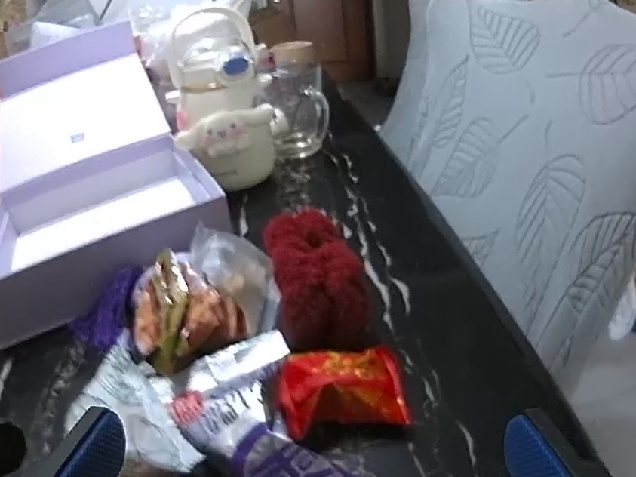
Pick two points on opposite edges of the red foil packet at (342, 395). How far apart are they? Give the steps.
True size ≈ 3.7 cm
Opposite edges: (337, 352), (346, 423)
Size in pixels = √((346 − 337)² + (423 − 352)²) = 72 px
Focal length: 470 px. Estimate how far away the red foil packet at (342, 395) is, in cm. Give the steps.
Depth = focal length × true size ÷ size in pixels = 470 × 3.7 ÷ 72 = 24.2 cm
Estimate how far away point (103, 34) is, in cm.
56.9
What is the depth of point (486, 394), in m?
0.245
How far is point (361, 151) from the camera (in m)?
0.557
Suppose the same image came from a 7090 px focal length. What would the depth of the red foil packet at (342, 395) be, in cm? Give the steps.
Depth = focal length × true size ÷ size in pixels = 7090 × 3.7 ÷ 72 = 364.3 cm
